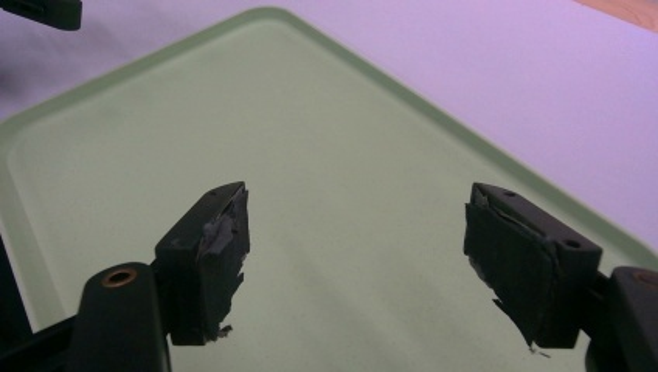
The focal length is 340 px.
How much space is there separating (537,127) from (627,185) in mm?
65

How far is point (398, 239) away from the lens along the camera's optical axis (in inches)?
7.82

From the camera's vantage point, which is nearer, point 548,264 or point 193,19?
point 548,264

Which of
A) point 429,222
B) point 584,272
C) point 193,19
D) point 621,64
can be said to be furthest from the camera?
point 193,19

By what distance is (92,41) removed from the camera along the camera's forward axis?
32.2 cm

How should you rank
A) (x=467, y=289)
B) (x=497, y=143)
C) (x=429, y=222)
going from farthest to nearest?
(x=497, y=143)
(x=429, y=222)
(x=467, y=289)

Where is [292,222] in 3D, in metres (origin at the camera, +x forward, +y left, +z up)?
(0.208, 0.022, -0.022)

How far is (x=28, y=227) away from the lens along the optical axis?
21.1 cm

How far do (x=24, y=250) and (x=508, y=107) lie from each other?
0.339 metres

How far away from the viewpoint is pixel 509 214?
0.269 feet

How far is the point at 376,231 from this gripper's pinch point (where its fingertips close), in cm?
9.4

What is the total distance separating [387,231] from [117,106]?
23.5 centimetres

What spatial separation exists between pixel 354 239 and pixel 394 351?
2.47 inches

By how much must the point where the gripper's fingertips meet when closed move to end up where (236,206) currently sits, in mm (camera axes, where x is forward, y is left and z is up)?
(-21, 34, 3)

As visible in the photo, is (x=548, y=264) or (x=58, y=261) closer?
(x=548, y=264)

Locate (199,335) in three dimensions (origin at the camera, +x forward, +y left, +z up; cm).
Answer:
(7.2, 2.7, -3.2)

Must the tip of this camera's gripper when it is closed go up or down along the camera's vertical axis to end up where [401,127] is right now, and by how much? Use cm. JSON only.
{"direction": "up", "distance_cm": 5.1}

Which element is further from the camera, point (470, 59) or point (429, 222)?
point (470, 59)

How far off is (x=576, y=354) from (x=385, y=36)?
0.900ft

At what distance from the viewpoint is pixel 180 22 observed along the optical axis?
1.103ft

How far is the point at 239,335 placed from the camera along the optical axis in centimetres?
17.4

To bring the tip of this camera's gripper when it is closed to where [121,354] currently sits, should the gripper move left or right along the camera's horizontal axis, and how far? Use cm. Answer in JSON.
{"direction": "left", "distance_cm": 3.9}

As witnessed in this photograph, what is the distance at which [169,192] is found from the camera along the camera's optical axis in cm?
22.3

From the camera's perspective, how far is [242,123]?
25.4 centimetres

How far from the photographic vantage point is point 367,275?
18.8 centimetres

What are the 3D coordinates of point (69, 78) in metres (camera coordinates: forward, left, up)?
(0.293, 0.227, 0.096)

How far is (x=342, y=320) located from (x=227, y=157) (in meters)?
0.135
